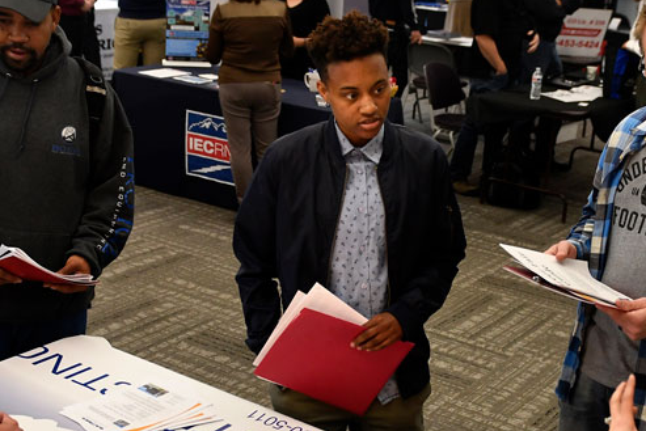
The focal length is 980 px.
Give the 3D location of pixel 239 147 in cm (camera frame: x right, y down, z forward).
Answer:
(-49, -39, 584)

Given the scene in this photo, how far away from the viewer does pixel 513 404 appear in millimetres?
3838

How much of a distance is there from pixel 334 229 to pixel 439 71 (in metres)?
4.83

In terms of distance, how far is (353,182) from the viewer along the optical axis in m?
2.25

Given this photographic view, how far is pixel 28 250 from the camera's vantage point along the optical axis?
2528 millimetres

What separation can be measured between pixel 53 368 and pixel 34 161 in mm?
517

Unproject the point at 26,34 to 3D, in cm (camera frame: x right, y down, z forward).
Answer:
(-72, -43, 246)

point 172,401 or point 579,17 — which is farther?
point 579,17

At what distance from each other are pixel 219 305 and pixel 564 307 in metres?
1.74

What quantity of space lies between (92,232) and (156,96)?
3.88m

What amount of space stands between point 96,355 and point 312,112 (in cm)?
345

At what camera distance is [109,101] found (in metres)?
2.63

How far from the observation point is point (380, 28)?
216 cm

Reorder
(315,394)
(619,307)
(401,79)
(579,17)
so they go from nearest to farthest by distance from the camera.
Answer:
(619,307) → (315,394) → (401,79) → (579,17)

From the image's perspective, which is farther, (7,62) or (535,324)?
(535,324)

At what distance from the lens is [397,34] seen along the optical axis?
8.14 metres

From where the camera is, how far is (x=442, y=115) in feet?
22.9

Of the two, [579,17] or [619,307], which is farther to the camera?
[579,17]

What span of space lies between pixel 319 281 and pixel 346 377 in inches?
9.4

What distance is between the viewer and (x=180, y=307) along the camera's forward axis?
15.4 feet

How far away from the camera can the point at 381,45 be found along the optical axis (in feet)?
7.14

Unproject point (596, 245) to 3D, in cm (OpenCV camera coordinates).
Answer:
(63, 7, 221)

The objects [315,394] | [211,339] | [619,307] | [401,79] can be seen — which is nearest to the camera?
[619,307]
